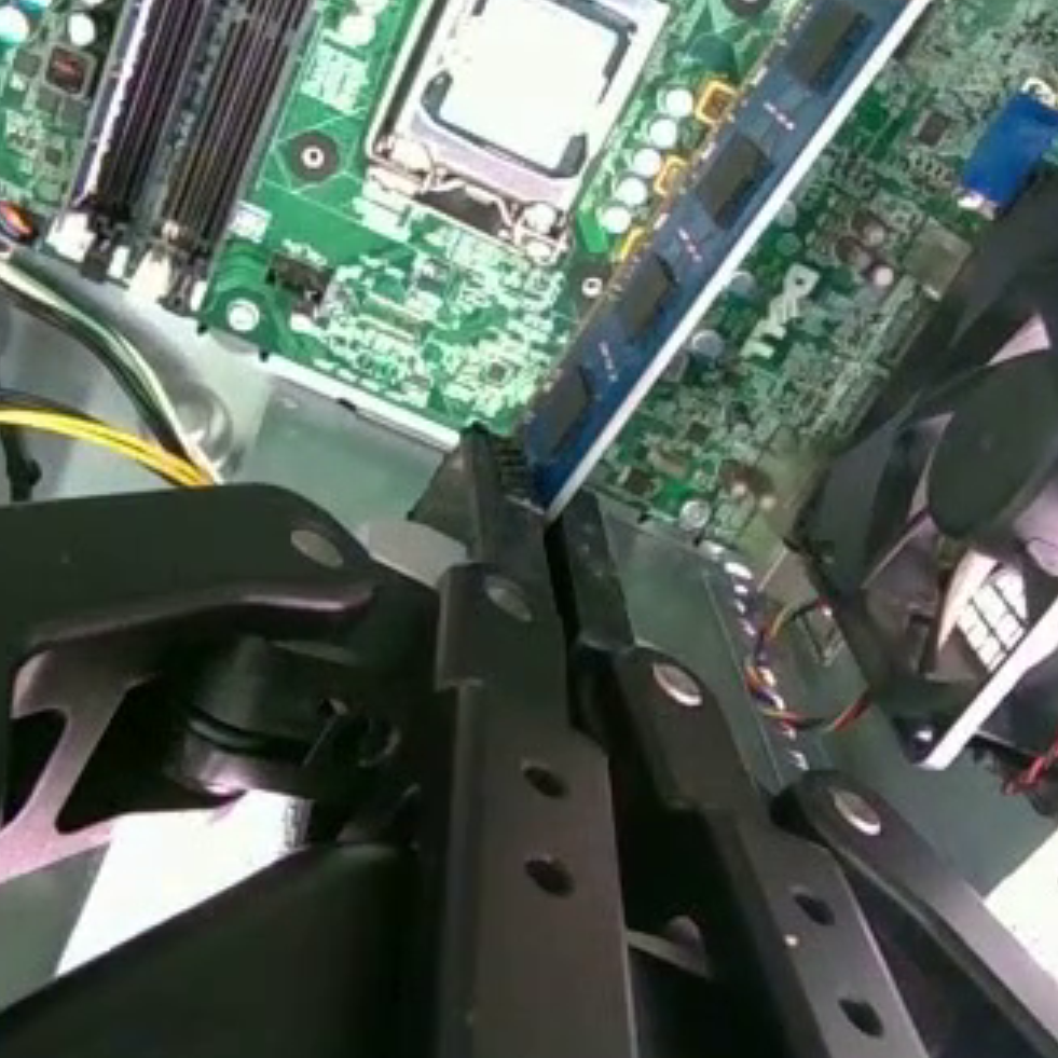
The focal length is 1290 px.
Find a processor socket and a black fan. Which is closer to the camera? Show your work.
Processor socket: pixel (522, 50), depth ≈ 28.6 cm
Black fan: pixel (1036, 454), depth ≈ 22.1 cm
Compare the depths: 22.1 < 28.6
Closer: black fan
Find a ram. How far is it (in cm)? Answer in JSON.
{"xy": [761, 160], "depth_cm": 15.1}
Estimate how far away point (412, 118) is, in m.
0.295
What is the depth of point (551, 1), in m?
0.282
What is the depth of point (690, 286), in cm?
15.3
